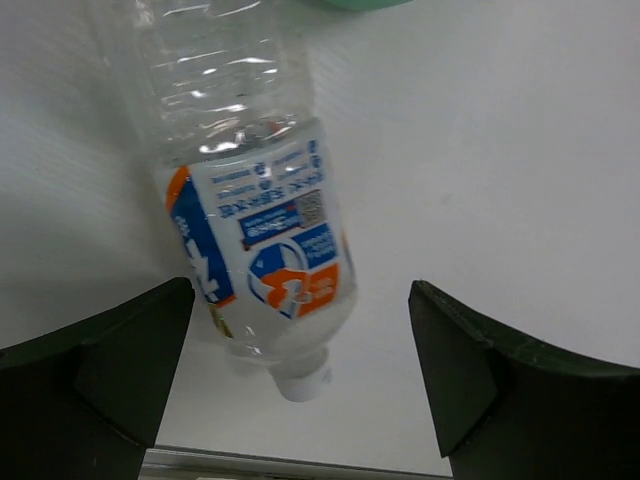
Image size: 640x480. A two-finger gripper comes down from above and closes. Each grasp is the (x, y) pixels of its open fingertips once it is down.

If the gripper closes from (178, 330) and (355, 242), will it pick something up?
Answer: Yes

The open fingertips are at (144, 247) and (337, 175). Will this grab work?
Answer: Yes

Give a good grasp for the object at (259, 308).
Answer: [[159, 282], [344, 210]]

